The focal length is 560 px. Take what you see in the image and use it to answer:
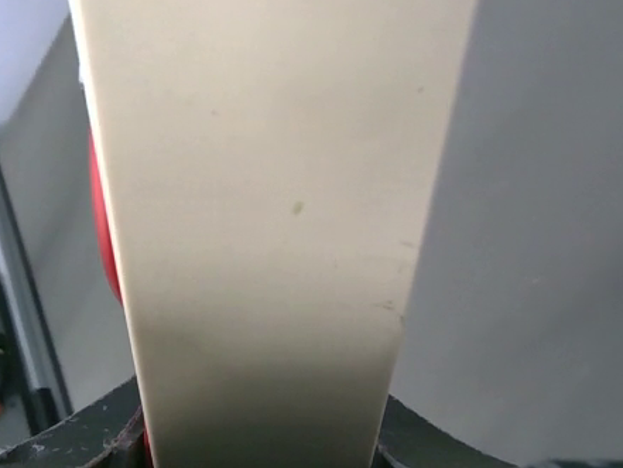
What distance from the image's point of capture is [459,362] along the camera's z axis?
0.247 m

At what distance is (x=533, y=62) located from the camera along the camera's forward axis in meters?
0.255

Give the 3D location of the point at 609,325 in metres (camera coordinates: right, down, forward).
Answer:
(0.113, 0.035, 0.217)

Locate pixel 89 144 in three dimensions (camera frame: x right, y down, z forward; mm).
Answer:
(-194, -78, 474)

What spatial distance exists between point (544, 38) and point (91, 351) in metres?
0.362

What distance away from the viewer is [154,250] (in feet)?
0.206

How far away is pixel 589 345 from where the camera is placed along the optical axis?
21.9 cm

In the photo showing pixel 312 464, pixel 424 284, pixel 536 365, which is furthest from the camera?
pixel 424 284

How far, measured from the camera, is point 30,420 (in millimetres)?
435

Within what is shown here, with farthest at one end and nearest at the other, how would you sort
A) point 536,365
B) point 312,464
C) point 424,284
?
point 424,284 → point 536,365 → point 312,464

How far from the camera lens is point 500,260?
246mm

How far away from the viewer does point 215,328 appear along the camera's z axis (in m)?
0.069

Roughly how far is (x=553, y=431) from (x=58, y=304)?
39.0cm

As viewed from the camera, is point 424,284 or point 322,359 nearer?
point 322,359

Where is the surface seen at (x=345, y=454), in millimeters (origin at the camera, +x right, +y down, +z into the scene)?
(5, 33, 81)

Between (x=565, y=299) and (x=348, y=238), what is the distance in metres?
0.192

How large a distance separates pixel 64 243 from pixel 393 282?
1.505 feet

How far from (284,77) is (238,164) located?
0.010 metres

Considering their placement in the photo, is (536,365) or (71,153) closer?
(536,365)

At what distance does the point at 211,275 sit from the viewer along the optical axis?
6.5 centimetres

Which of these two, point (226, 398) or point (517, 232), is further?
point (517, 232)

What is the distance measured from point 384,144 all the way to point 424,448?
0.049m

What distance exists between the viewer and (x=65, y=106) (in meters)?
0.505
